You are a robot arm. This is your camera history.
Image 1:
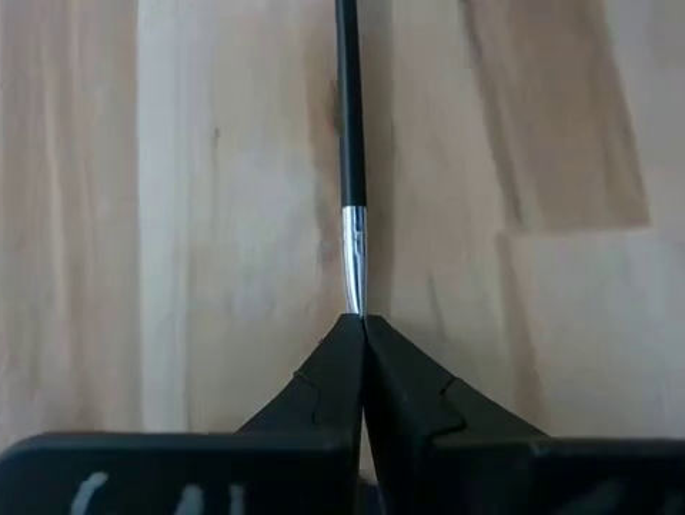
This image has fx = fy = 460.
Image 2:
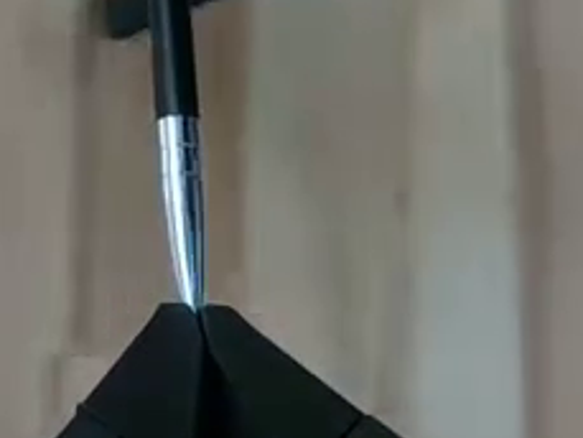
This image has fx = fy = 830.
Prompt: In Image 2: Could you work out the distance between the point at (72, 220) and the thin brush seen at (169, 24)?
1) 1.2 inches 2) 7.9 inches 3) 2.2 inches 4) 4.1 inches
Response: 3

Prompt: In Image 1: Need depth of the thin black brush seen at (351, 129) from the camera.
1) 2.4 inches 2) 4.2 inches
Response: 2

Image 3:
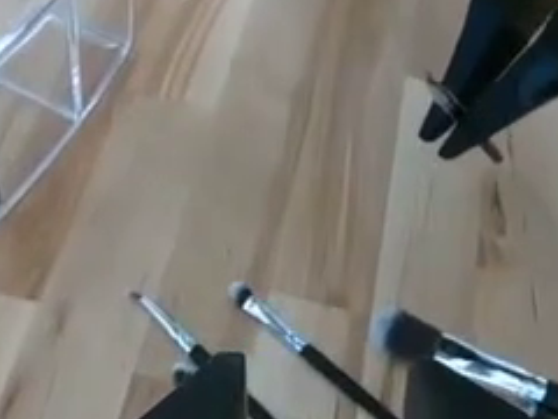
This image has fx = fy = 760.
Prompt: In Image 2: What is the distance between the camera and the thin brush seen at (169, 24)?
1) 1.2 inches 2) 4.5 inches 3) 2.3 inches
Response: 2

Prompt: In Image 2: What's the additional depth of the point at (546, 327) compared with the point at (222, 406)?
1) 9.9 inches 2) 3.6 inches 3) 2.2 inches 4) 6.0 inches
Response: 4

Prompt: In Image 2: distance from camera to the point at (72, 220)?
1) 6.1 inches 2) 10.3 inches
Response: 1

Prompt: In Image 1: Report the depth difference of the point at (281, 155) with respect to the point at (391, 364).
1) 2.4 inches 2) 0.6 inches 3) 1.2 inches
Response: 3

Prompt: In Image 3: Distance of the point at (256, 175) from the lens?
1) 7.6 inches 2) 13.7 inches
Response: 2

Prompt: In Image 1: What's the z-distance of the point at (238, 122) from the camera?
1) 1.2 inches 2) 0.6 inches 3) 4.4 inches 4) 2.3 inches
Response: 3

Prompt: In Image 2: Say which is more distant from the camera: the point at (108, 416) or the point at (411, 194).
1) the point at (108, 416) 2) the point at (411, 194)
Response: 2

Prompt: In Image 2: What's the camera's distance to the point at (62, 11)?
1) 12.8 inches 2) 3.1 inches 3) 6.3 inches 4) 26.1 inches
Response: 3

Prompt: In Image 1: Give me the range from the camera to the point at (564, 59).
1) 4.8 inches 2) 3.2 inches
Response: 1

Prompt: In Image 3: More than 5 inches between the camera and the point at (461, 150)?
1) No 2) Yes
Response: 2

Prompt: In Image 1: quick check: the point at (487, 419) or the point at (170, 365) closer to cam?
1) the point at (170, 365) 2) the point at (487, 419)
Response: 2

